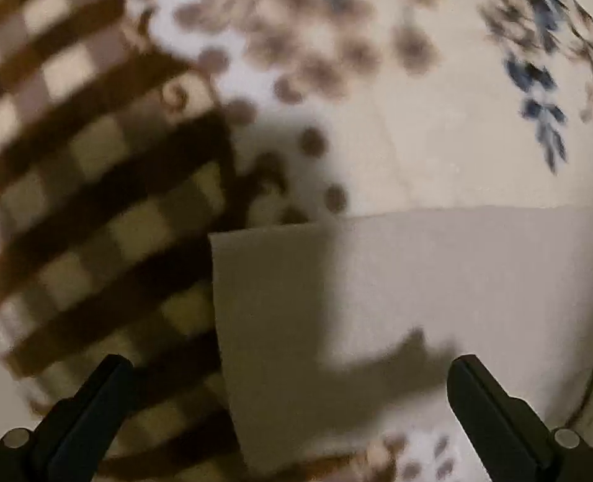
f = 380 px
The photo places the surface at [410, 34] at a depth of 14 centimetres.
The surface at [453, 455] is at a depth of 16 centimetres.
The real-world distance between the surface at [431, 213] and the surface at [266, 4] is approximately 10 centimetres.
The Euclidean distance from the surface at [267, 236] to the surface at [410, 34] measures 11 centimetres.
